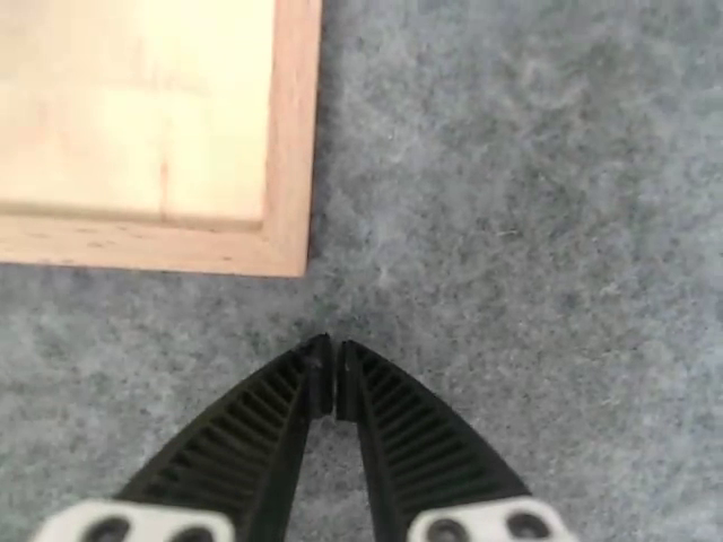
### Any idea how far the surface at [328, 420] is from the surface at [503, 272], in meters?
0.056 m

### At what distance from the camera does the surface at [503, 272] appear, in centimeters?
12.5 cm

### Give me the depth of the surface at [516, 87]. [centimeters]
12.0 cm

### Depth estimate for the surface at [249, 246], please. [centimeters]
11.3 cm

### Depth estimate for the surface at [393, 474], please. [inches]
3.3 in

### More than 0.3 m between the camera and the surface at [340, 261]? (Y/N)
N

